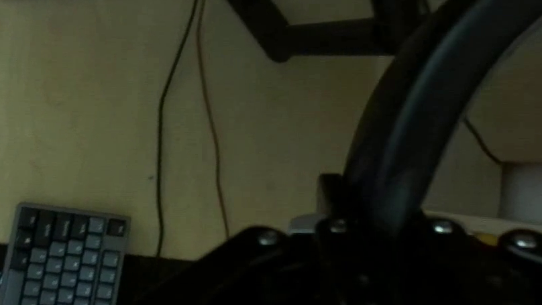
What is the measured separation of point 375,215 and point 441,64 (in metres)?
0.043

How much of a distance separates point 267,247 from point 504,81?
0.817 m

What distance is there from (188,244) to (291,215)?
0.156 meters

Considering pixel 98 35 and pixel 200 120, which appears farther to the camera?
pixel 200 120

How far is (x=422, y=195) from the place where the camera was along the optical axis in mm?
129

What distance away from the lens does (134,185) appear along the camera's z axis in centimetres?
64.5

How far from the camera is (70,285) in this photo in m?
0.586

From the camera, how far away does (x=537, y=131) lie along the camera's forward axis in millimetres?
755

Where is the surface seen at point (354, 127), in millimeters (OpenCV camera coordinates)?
(130, -40, 761)

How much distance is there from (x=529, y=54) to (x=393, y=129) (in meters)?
0.775

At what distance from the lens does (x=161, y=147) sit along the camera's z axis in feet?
2.159

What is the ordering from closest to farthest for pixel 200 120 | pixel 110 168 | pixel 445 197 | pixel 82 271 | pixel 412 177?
pixel 412 177 → pixel 82 271 → pixel 110 168 → pixel 200 120 → pixel 445 197

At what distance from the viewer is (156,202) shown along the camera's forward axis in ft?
2.150

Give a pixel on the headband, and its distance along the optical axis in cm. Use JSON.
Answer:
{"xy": [448, 62], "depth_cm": 12.2}

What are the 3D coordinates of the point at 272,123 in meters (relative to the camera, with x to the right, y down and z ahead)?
(0.003, -0.043, 0.715)

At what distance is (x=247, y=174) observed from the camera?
27.61 inches

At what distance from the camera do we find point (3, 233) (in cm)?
59.1

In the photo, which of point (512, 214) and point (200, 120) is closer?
point (200, 120)
